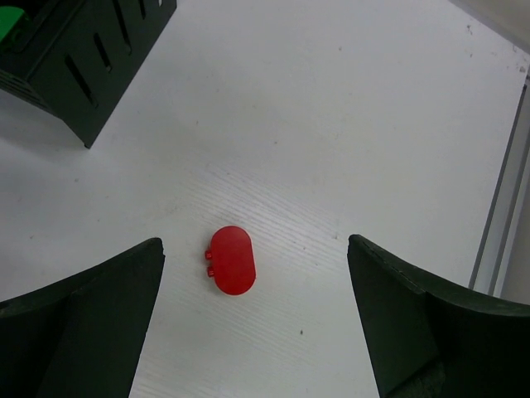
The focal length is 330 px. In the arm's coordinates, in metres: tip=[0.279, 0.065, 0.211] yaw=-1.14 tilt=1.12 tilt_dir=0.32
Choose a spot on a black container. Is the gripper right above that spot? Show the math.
Black container: at (72, 64)
Where the gripper would land: (222, 262)
Gap right in the image: about -0.117 m
Gap up in the image: about 0.133 m
Image right, in the arm's axes = (cos(yaw), sin(yaw)) = (cos(-1.14), sin(-1.14)) = (0.418, -0.909)
Image up, in the arm's axes = (-sin(yaw), cos(yaw)) = (0.909, 0.418)
Move = gap right * image right + gap up * image up = -0.117 * (0.418, -0.909) + 0.133 * (0.909, 0.418) = (0.072, 0.162) m
Goal = tip + move = (0.279, 0.065) + (0.072, 0.162) = (0.351, 0.227) m
Length of the move = sqrt(0.072^2 + 0.162^2) = 0.177 m
Lined up (within 0.02 m)? 0.177 >= 0.02, so no
